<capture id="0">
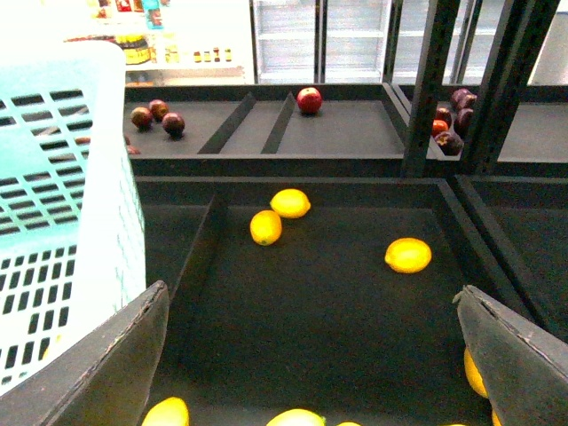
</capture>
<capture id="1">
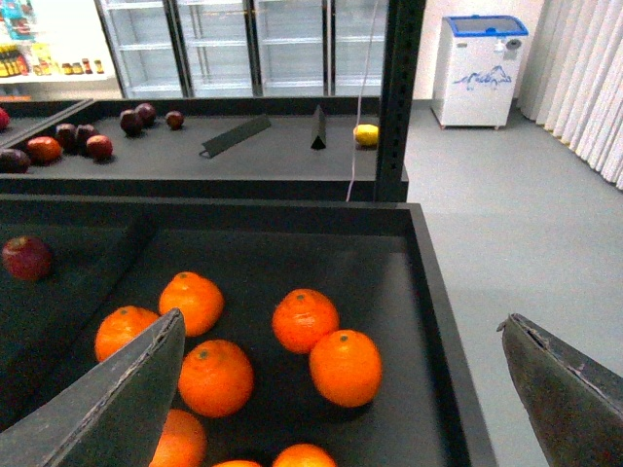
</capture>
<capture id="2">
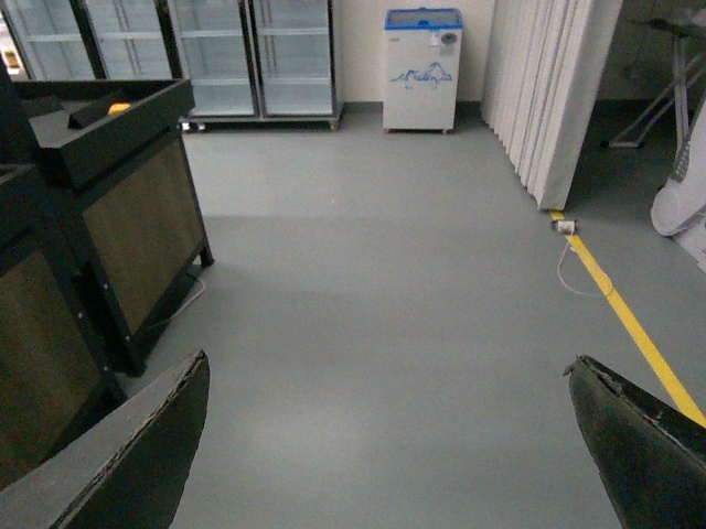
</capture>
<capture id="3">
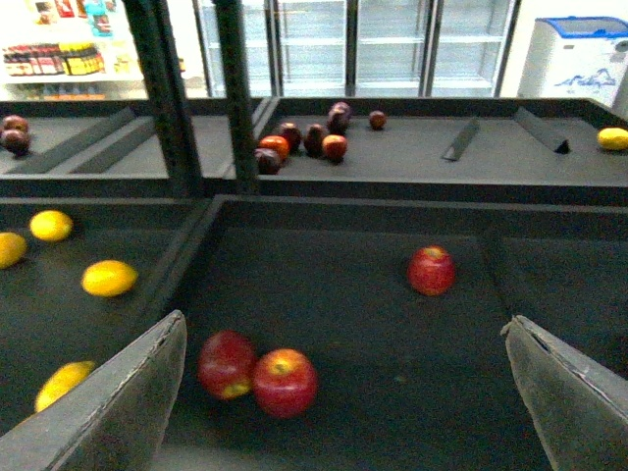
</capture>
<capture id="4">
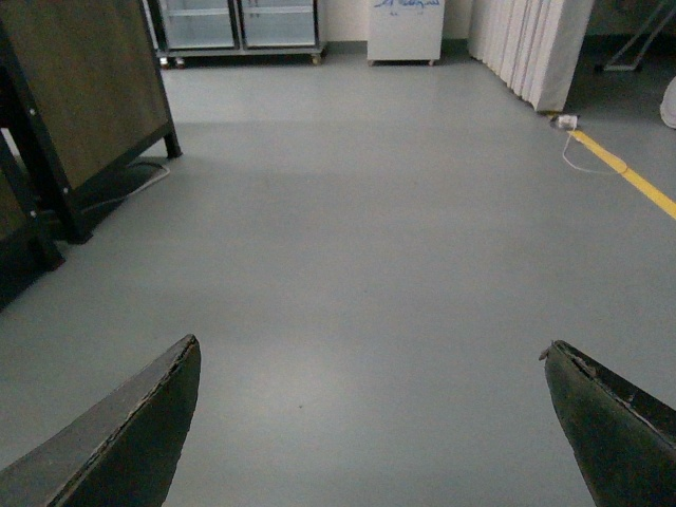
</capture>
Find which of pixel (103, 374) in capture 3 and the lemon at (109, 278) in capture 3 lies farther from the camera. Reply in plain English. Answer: In terms of distance to the camera, between pixel (103, 374) in capture 3 and the lemon at (109, 278) in capture 3 the larger belongs to the lemon at (109, 278) in capture 3.
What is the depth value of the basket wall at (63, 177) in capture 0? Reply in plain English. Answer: The basket wall at (63, 177) in capture 0 sits 14.0 inches from the camera.
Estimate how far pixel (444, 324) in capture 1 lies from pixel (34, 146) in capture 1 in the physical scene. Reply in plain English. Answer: The distance of pixel (34, 146) in capture 1 from pixel (444, 324) in capture 1 is about 48.2 inches.
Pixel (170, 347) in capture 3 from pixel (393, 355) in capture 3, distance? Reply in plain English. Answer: distance from pixel (170, 347) in capture 3 to pixel (393, 355) in capture 3 is roughly 21.7 inches
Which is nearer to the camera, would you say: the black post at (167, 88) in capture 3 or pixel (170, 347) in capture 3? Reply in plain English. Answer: Looking at the black post at (167, 88) in capture 3 and pixel (170, 347) in capture 3, the camera sits closer to pixel (170, 347) in capture 3.
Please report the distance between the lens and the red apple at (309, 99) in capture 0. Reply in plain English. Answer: The depth of the red apple at (309, 99) in capture 0 is 53.7 inches.
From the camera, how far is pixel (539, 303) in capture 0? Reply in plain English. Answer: The image puts pixel (539, 303) in capture 0 at a depth of 22.0 inches.
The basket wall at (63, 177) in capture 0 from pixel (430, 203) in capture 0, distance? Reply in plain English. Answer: The actual distance between the basket wall at (63, 177) in capture 0 and pixel (430, 203) in capture 0 is close to 30.1 inches.
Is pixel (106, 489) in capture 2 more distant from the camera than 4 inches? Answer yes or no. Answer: No.
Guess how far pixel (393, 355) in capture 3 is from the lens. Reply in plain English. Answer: In camera coordinates, pixel (393, 355) in capture 3 has a depth of 23.4 inches.
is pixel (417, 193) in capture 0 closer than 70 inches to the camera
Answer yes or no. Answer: Yes.
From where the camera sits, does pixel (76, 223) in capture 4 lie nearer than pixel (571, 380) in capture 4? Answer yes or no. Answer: No.
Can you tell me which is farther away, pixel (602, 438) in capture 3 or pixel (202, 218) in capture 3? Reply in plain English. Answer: Of pixel (602, 438) in capture 3 and pixel (202, 218) in capture 3, the more distant from the viewpoint is pixel (202, 218) in capture 3.
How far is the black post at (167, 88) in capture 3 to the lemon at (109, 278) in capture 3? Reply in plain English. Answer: A string stretched from the black post at (167, 88) in capture 3 to the lemon at (109, 278) in capture 3 would measure 14.9 inches.
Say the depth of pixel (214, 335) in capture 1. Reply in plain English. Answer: The image puts pixel (214, 335) in capture 1 at a depth of 24.5 inches.
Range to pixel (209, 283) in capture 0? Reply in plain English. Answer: The depth of pixel (209, 283) in capture 0 is 26.6 inches.
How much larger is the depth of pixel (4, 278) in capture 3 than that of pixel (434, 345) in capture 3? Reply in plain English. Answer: From the viewpoint, pixel (4, 278) in capture 3 is farther than pixel (434, 345) in capture 3 by approximately 6.5 inches.
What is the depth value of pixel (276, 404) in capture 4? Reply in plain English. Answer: From the lens, pixel (276, 404) in capture 4 is about 28.2 inches away.
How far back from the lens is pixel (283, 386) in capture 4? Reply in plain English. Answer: Relative to the camera, pixel (283, 386) in capture 4 sits at a depth of 29.5 inches.
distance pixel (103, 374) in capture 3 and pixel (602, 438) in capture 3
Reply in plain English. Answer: Going straight from pixel (103, 374) in capture 3 to pixel (602, 438) in capture 3 covers 3.7 inches.
